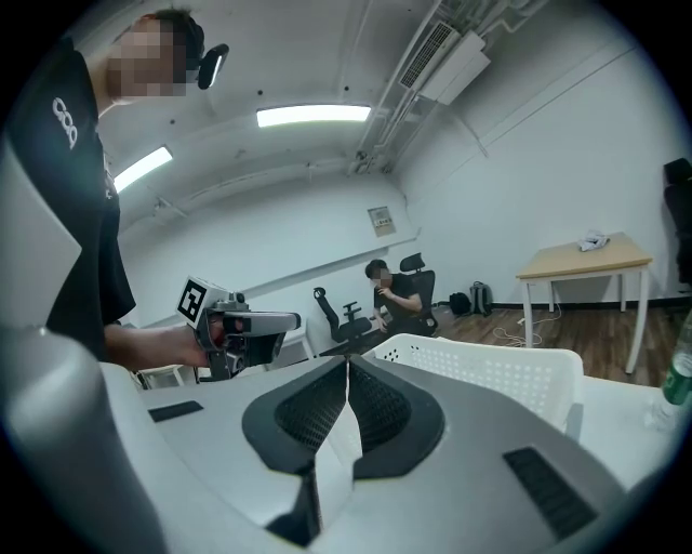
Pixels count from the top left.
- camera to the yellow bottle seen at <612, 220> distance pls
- no yellow bottle in this image
